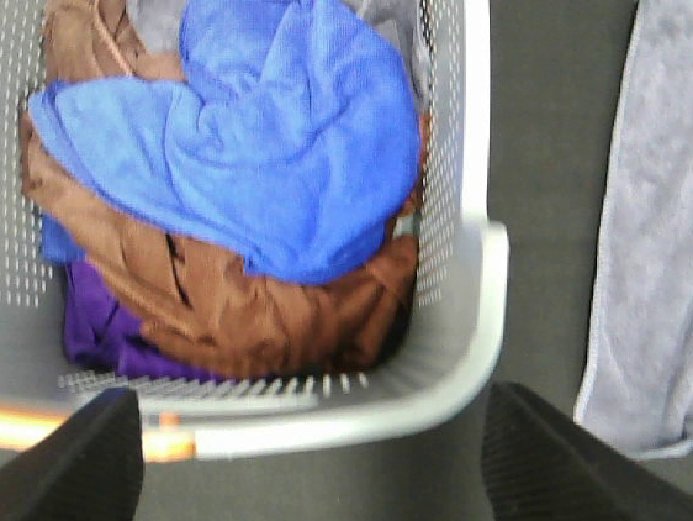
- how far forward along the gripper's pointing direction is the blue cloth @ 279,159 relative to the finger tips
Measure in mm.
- 273 mm
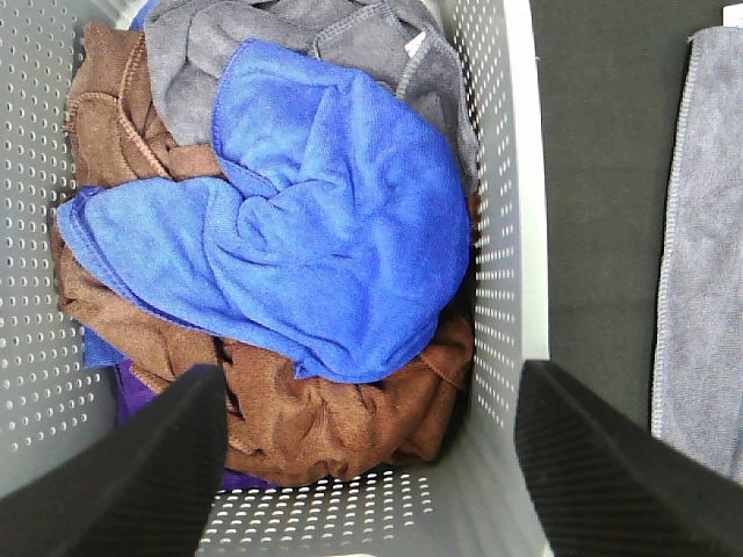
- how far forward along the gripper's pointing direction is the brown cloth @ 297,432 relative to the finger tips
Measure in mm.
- 168 mm
